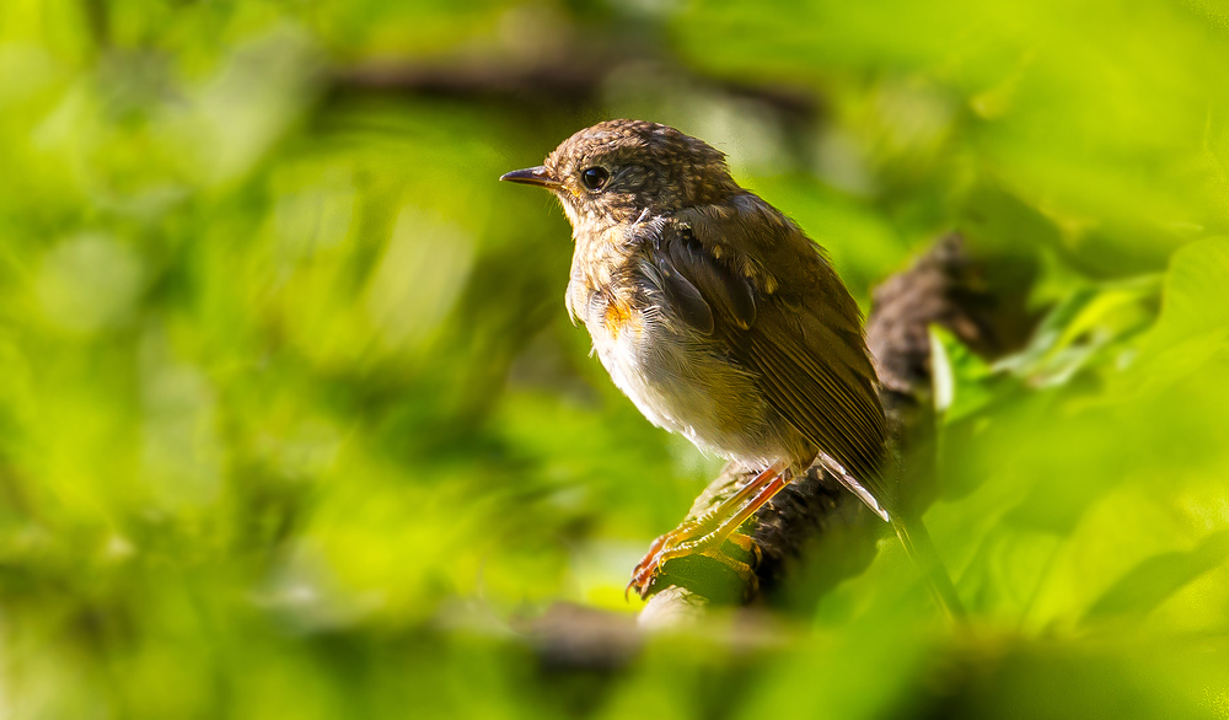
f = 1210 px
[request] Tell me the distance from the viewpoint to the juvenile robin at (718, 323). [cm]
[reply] About 24.5 cm.
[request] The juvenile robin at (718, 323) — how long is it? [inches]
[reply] It's about 4.8 in long.
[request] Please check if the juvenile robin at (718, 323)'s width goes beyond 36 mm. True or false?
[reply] true
